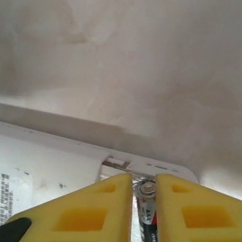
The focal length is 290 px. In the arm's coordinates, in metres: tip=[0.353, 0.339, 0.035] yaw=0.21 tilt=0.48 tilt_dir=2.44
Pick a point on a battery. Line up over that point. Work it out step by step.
Battery: pixel (148, 216)
Going straight down, the gripper lands at: (154, 172)
Error right in the image ≈ 0.001 m
Error up in the image ≈ -0.011 m
Image right, in the arm's axes = (cos(yaw), sin(yaw)) = (cos(0.21), sin(0.21)) = (0.978, 0.208)
Image up, in the arm's axes = (-sin(yaw), cos(yaw)) = (-0.208, 0.978)
Move = error right × image right + error up × image up = 0.001 × (0.978, 0.208) + (-0.011) × (-0.208, 0.978) = (0.003, -0.011) m
Goal = tip + move = (0.353, 0.339) + (0.003, -0.011) = (0.356, 0.328) m
Distance to move = √(0.003² + (-0.011)²) = 0.011 m
Lined up before moving (within 0.02 m)? 0.011 < 0.02, so yes
